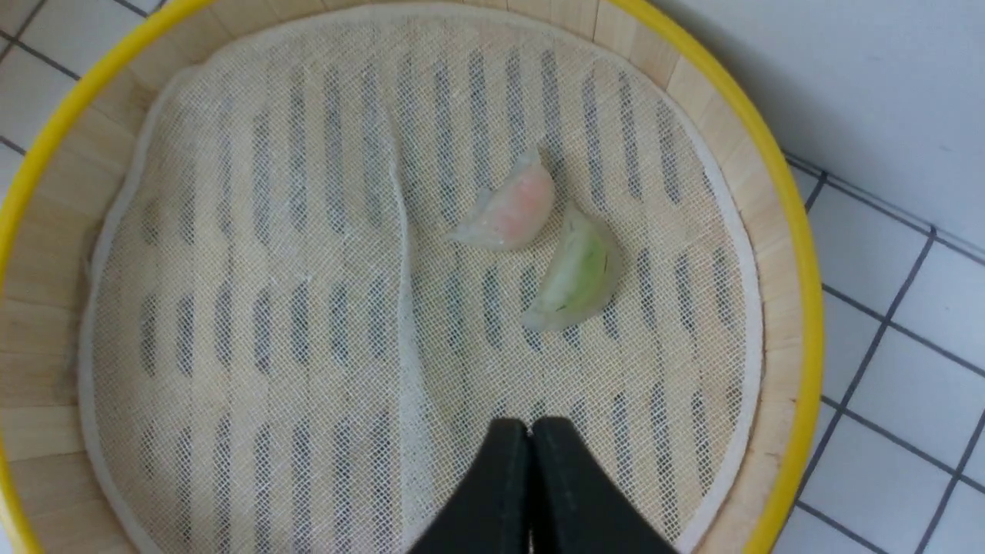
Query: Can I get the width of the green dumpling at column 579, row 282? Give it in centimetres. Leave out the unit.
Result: 2.5
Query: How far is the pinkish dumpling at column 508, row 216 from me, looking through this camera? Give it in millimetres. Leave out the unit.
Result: 254
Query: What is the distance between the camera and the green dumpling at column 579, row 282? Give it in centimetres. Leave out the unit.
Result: 24.6
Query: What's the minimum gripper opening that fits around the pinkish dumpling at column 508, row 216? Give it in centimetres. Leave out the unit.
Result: 2.5
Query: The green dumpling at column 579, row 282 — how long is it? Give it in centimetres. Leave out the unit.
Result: 4.2
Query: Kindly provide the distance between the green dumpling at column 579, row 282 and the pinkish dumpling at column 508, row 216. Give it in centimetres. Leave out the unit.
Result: 3.6
